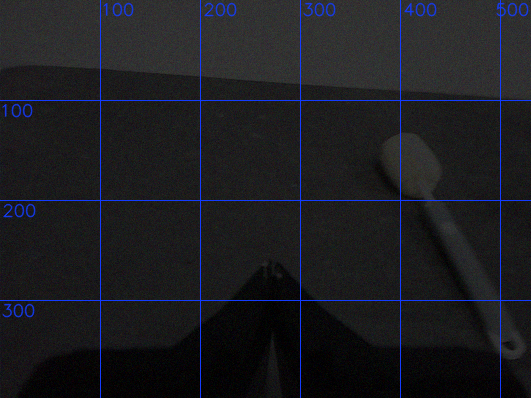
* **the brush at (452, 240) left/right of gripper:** Right
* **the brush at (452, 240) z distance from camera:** 33.3 centimetres
